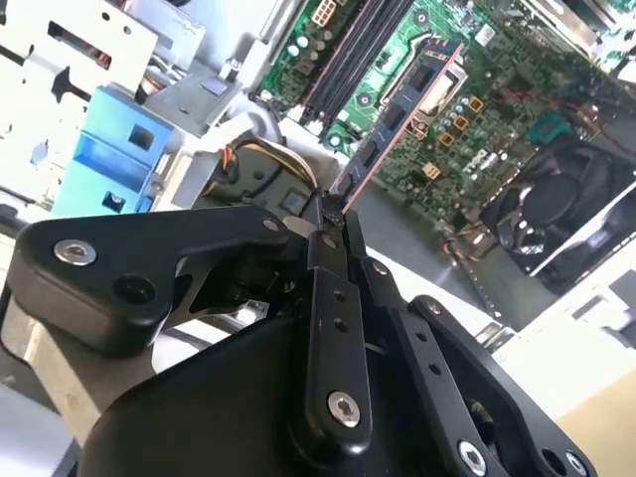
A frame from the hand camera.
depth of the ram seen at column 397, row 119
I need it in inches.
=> 6.0 in
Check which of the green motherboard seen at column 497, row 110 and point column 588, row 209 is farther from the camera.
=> the green motherboard seen at column 497, row 110
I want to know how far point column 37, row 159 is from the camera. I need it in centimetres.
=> 21.2 cm
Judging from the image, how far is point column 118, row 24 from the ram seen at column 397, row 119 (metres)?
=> 0.138 m
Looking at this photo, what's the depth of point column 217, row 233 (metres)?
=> 0.094 m
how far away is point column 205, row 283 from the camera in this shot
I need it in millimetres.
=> 102 mm
